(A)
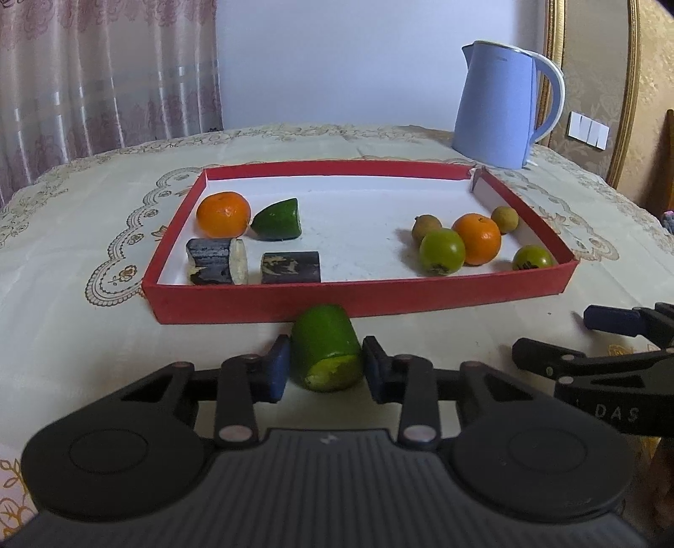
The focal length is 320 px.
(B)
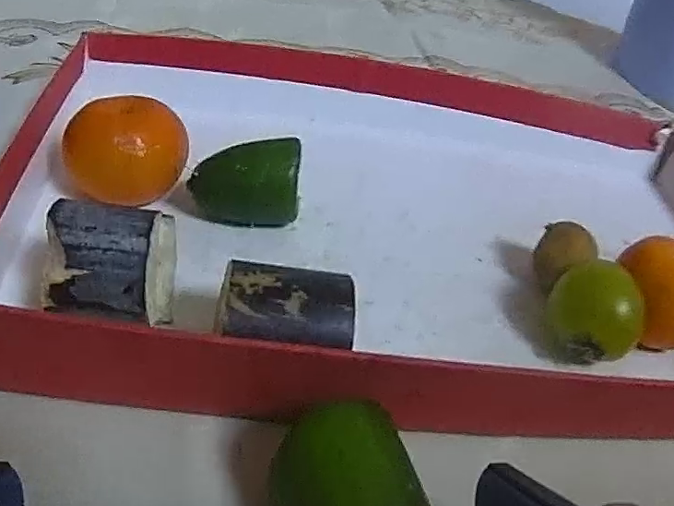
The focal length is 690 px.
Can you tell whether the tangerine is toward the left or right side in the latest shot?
Left.
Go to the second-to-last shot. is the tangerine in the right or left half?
Right.
